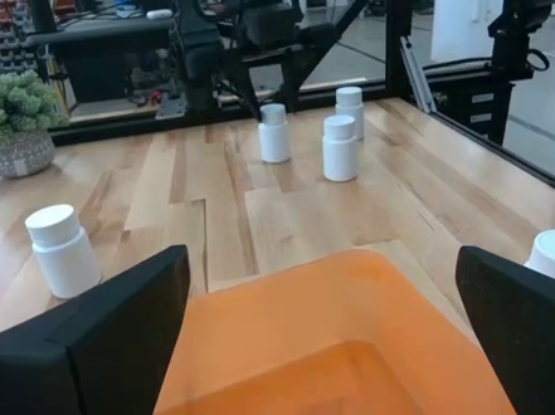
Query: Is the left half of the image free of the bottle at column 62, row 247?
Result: No.
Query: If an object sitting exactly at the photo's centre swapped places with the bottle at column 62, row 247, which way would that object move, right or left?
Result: Left.
